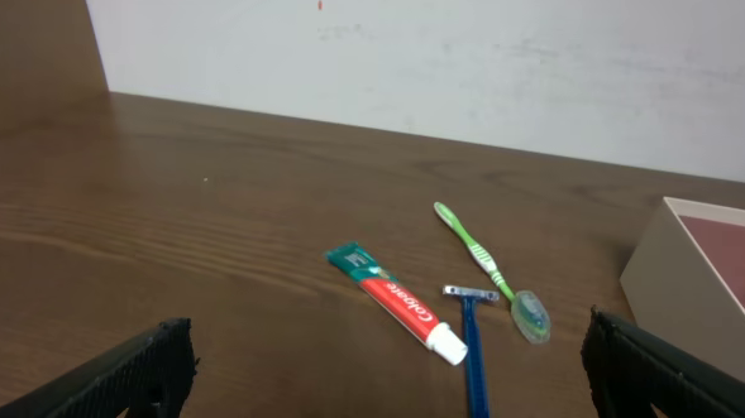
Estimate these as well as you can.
Would moving the gripper 7.3 centimetres in its pointing direction leave it still before the green toothbrush? Yes or no?
Yes
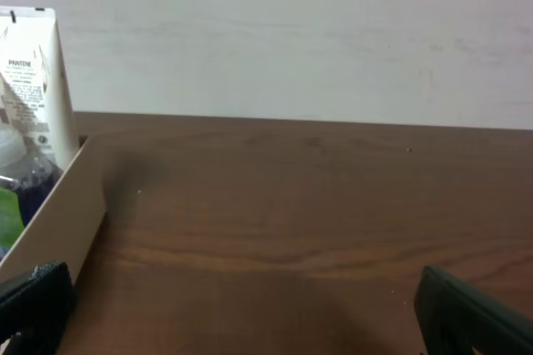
Would moving the gripper 9 centimetres in its pointing direction leave it still before the white tube? Yes or no?
Yes
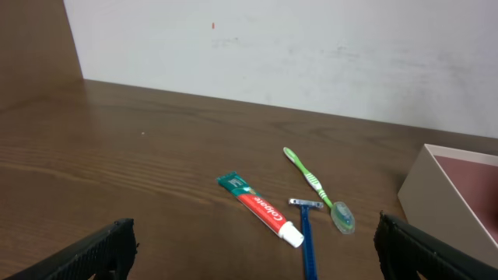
Would moving the gripper 28 centimetres in its pointing direction leave it still before the green toothbrush? Yes or no?
No
